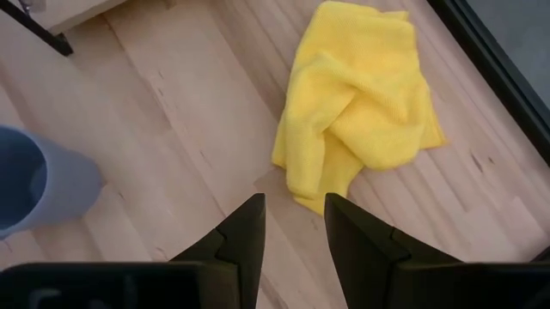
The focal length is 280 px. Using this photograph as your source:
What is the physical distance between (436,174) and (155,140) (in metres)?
0.350

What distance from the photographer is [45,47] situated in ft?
1.081

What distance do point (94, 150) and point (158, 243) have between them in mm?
130

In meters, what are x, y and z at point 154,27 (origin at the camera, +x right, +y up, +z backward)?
(-0.148, 0.163, -0.345)

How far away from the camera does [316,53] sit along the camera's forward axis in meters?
0.330

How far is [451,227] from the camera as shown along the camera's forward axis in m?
0.343

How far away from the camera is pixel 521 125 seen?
1.217 feet

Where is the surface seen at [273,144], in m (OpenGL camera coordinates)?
(0.001, 0.015, -0.336)

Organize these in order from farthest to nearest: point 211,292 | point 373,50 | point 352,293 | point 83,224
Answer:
point 373,50 > point 83,224 > point 352,293 > point 211,292

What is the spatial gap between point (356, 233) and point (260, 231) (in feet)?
0.096

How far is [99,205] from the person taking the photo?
30.6cm

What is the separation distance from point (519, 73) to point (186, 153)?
1.439 feet

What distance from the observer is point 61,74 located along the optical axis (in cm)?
32.6

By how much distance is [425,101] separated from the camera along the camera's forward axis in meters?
0.344

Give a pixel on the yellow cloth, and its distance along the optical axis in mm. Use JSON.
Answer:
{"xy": [361, 102], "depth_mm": 319}

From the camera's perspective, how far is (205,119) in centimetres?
33.3

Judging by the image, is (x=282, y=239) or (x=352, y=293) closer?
(x=352, y=293)

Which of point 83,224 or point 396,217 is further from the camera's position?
point 396,217
